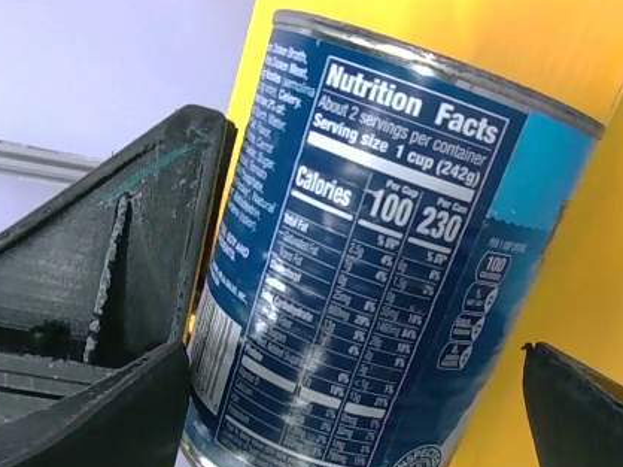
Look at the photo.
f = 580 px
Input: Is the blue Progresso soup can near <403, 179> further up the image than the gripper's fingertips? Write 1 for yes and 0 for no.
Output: 1
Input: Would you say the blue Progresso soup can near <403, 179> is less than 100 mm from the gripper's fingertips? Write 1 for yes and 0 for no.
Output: 1
